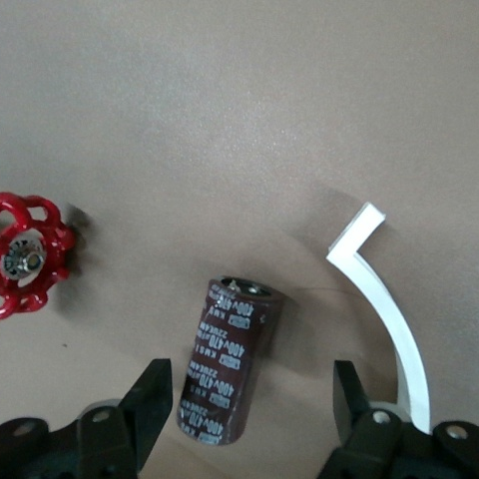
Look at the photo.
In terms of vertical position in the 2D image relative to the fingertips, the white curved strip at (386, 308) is further up.
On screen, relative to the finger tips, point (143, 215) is higher.
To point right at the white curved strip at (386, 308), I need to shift 5 cm to the right and 4 cm up.
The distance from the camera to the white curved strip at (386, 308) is 14 cm.
